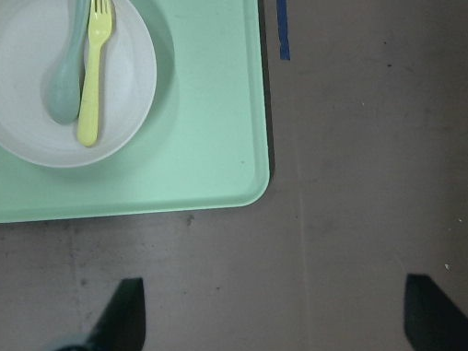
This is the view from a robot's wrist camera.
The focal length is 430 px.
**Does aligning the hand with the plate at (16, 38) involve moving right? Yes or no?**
no

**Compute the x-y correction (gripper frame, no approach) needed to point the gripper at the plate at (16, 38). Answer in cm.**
left 24.7; up 12.7

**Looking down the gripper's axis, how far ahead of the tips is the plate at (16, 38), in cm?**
29.4

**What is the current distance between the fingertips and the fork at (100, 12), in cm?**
36.1

